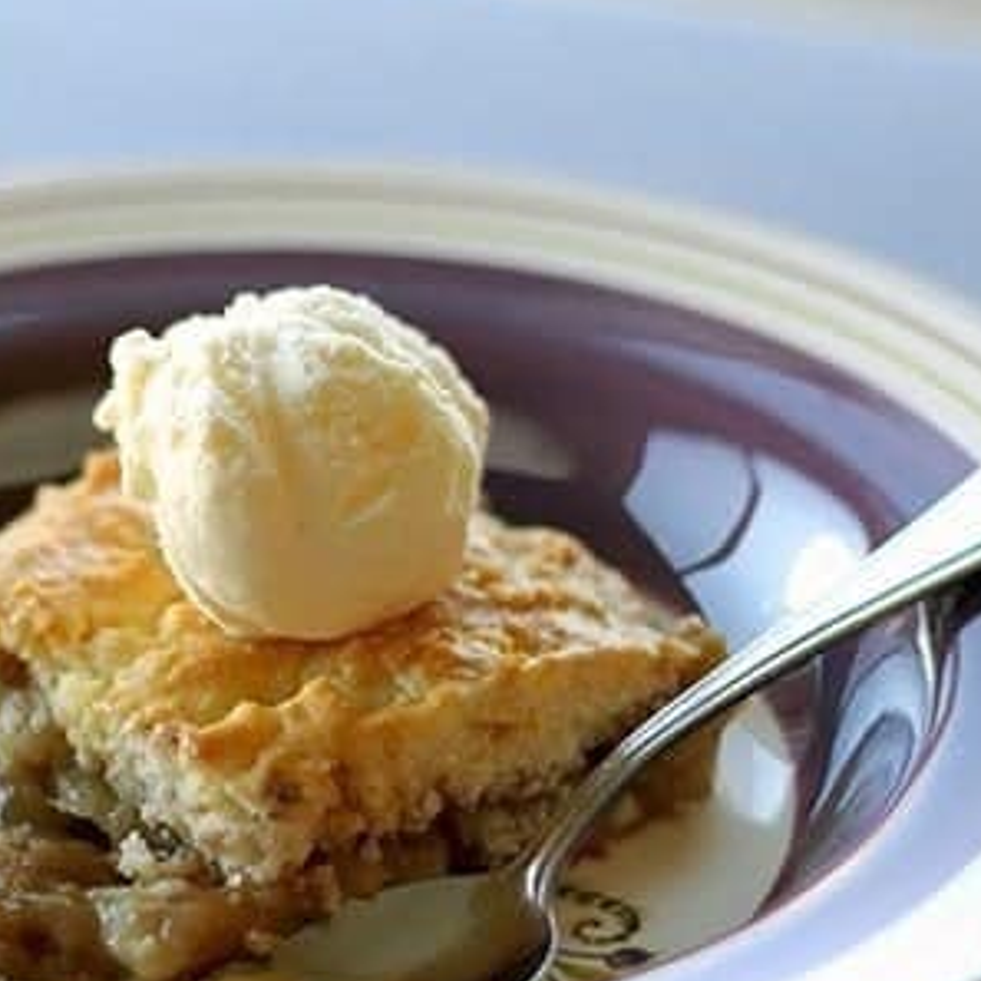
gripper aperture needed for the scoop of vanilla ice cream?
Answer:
4.7 cm
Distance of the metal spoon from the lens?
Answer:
49.4 cm
